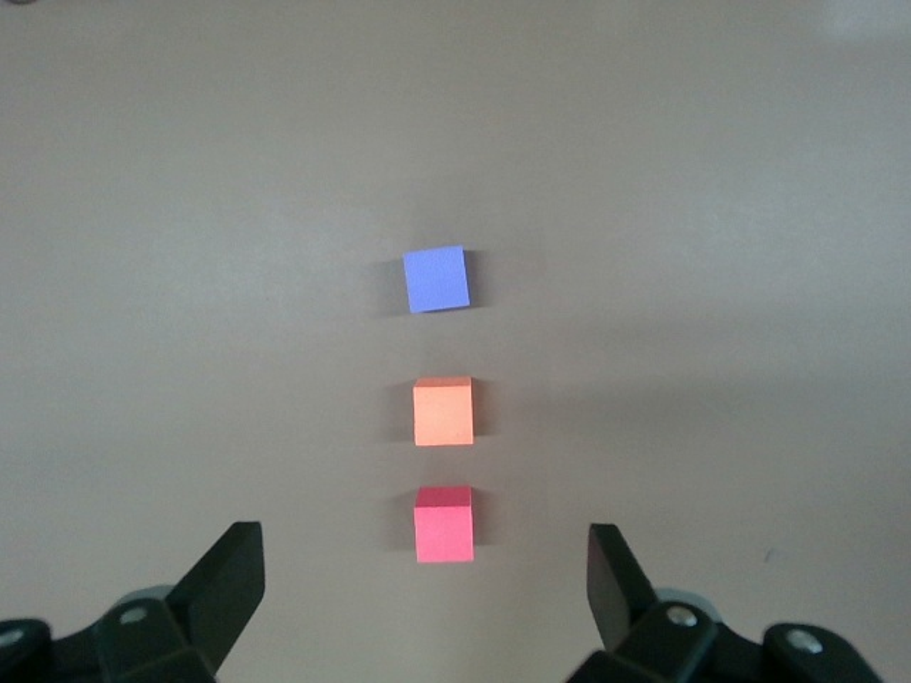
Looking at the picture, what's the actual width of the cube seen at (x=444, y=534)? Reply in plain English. The span of the cube seen at (x=444, y=534) from edge to edge is 0.061 m.
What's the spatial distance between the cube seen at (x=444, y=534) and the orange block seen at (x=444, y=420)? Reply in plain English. A string stretched from the cube seen at (x=444, y=534) to the orange block seen at (x=444, y=420) would measure 0.126 m.
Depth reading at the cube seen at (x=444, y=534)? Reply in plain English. The estimated depth of the cube seen at (x=444, y=534) from the camera is 0.589 m.
